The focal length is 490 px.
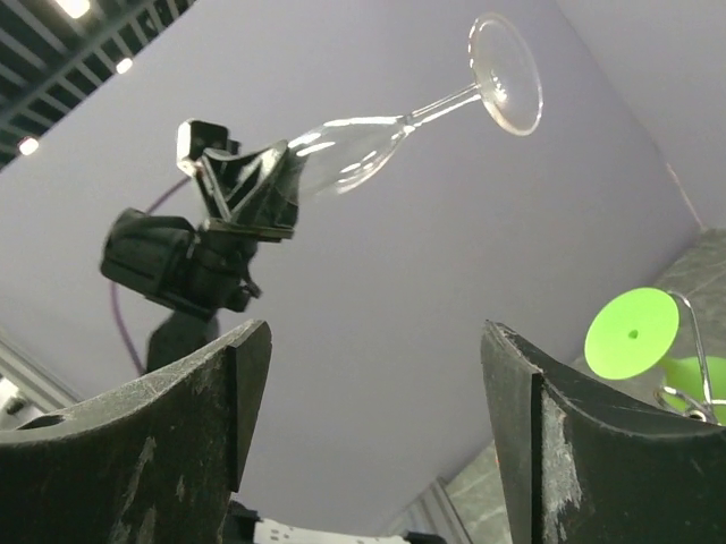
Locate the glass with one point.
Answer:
(381,136)

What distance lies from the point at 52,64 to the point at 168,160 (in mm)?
2686

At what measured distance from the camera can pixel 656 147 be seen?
34.61 inches

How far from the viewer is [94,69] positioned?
3082 mm

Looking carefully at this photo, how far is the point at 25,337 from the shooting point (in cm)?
75.9

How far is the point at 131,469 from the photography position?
74 millimetres

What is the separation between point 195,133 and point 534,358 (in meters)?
0.459

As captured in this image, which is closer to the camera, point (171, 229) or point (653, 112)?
point (171, 229)

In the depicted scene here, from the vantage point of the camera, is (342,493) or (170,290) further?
(342,493)

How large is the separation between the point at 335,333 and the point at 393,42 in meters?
0.482

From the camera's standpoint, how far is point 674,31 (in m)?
0.665

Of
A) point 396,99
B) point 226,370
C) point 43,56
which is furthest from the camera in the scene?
point 43,56

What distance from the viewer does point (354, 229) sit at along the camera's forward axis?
814 millimetres

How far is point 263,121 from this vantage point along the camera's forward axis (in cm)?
76.6

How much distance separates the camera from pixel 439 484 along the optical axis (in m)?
0.897

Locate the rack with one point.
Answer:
(706, 368)

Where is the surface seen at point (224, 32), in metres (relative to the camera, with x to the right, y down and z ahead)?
(-0.204, -0.355, 0.736)

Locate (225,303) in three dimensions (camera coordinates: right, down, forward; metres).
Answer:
(-0.137, 0.031, 0.501)
